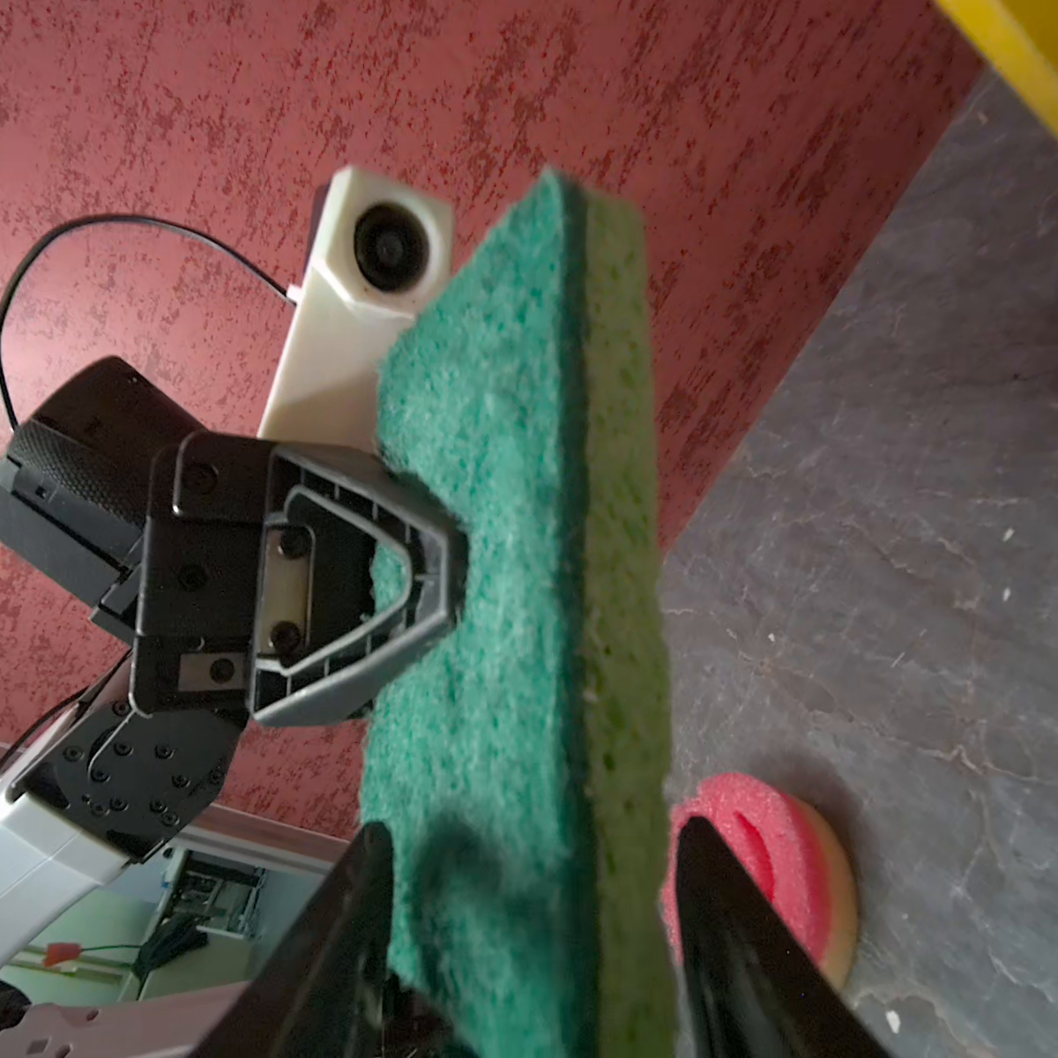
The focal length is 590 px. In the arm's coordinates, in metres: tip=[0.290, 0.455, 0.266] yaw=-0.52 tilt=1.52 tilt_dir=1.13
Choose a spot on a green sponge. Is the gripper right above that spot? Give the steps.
Green sponge: pixel (521, 733)
Spot straight below the gripper: (518, 852)
Offset right in the picture: about 0.023 m
Offset up in the picture: about 0.000 m
Picture right, in the arm's axes = (cos(yaw), sin(yaw)) = (cos(-0.52), sin(-0.52)) = (0.868, -0.497)
Picture up, in the arm's axes = (-sin(yaw), cos(yaw)) = (0.497, 0.868)
Move = offset right * picture right + offset up * picture up = 0.023 * (0.868, -0.497) + 0.000 * (0.497, 0.868) = (0.020, -0.011) m
Target = tip + move = (0.290, 0.455) + (0.020, -0.011) = (0.310, 0.444) m
Length of the move = sqrt(0.020^2 + (-0.011)^2) = 0.023 m
Lined up (within 0.02 m)? 0.023 >= 0.02, so no
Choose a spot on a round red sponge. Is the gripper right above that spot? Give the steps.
Round red sponge: pixel (774, 831)
Spot straight below the gripper: (518, 852)
Offset right in the picture: about -0.095 m (measured in the arm's xy plane; from this camera angle, the point appears right of the landing spot)
Offset up in the picture: about 0.115 m
Picture right, in the arm's axes = (cos(yaw), sin(yaw)) = (cos(-0.52), sin(-0.52)) = (0.868, -0.497)
Picture up, in the arm's axes = (-sin(yaw), cos(yaw)) = (0.497, 0.868)
Move = offset right * picture right + offset up * picture up = -0.095 * (0.868, -0.497) + 0.115 * (0.497, 0.868) = (-0.025, 0.147) m
Target = tip + move = (0.290, 0.455) + (-0.025, 0.147) = (0.265, 0.602) m
Length of the move = sqrt((-0.025)^2 + 0.147^2) = 0.149 m
Lined up (within 0.02 m)? 0.149 >= 0.02, so no
